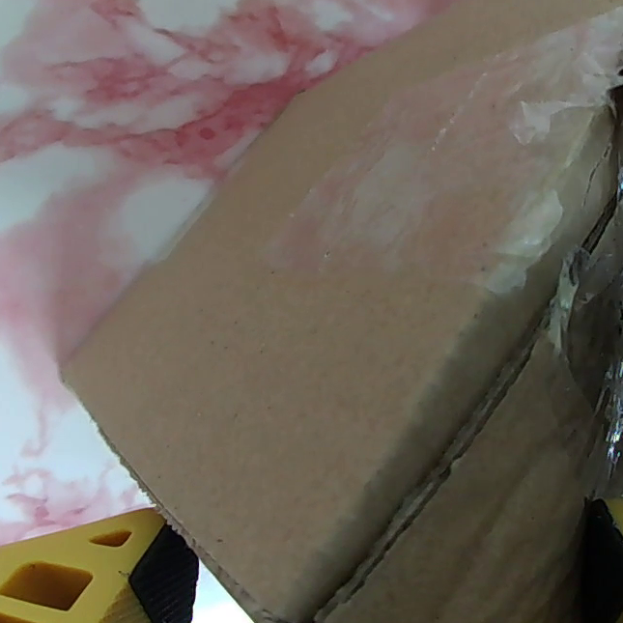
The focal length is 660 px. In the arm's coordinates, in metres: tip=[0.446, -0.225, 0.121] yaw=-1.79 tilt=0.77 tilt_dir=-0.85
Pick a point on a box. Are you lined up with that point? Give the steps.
Box: at (582, 117)
Spot straight below the gripper: (345, 519)
Gap right in the image ≈ 0.012 m
Gap up in the image ≈ 0.055 m
Image right, in the arm's axes = (cos(yaw), sin(yaw)) = (cos(-1.79), sin(-1.79)) = (-0.217, -0.976)
Image up, in the arm's axes = (-sin(yaw), cos(yaw)) = (0.976, -0.217)
Move = gap right · image right + gap up · image up = 0.012 · (-0.217, -0.976) + 0.055 · (0.976, -0.217) = (0.051, -0.024) m
Goal = tip + move = (0.446, -0.225) + (0.051, -0.024) = (0.497, -0.249) m
Length of the move = √(0.051² + (-0.024)²) = 0.056 m
Lined up (within 0.02 m)? 0.056 ≥ 0.02, so no
